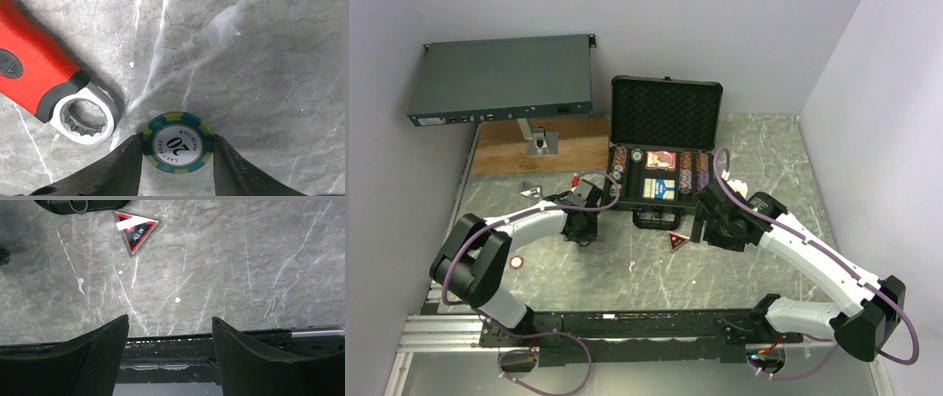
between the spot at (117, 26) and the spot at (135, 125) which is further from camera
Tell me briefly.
Farther: the spot at (135, 125)
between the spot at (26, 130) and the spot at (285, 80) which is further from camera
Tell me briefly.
Farther: the spot at (26, 130)
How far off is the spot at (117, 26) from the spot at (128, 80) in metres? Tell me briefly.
0.027 m or so.
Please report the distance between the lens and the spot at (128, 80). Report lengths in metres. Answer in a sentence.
It's 0.138 m away.
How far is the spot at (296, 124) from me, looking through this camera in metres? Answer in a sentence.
That's 0.142 m.
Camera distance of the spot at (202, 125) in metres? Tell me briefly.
Approximately 0.144 m.
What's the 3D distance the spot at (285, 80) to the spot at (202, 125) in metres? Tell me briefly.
Somewhere around 0.048 m.
